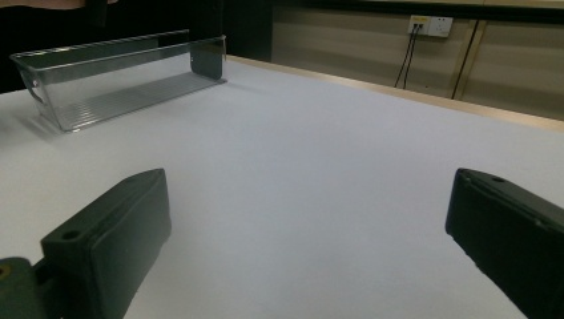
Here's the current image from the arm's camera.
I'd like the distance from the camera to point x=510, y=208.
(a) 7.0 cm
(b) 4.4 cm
a

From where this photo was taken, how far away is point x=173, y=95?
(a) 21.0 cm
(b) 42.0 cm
b

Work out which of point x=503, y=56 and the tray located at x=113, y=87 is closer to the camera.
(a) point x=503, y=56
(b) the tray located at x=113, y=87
b

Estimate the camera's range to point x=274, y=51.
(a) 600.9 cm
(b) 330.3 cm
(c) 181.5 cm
c

